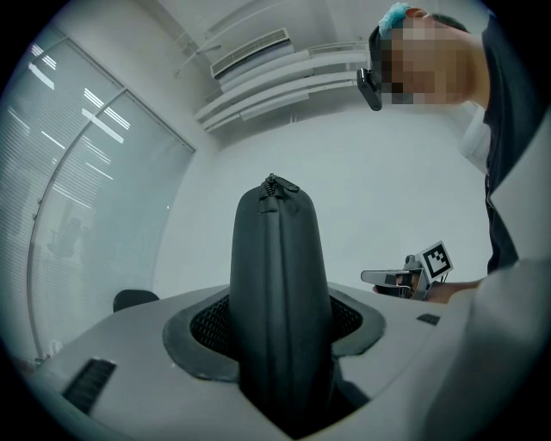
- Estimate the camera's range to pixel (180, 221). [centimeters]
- Around 119.4 centimeters.
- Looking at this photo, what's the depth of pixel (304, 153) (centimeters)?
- It's about 102.9 centimeters away.
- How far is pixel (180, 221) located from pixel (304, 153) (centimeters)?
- Best guess: 139.4 centimeters.
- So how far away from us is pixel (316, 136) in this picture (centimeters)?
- Maybe 105.5 centimeters.
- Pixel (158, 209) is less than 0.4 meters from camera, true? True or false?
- false
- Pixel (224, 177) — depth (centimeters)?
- I'd say 136.8 centimeters.
